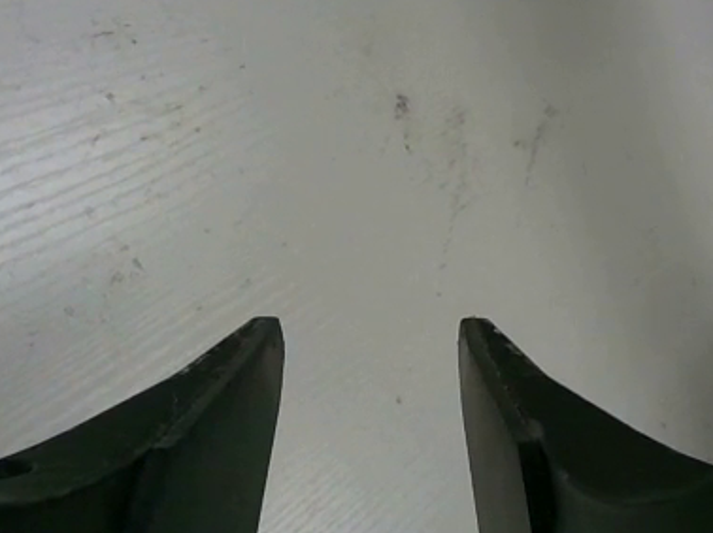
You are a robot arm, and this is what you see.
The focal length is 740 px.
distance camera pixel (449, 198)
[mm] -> 300 mm
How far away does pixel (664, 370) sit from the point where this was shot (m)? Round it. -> 0.37 m
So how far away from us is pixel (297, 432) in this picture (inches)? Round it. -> 9 in
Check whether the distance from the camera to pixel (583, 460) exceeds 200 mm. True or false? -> false
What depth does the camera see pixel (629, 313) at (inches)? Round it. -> 14 in
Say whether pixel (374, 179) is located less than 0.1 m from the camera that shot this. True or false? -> false
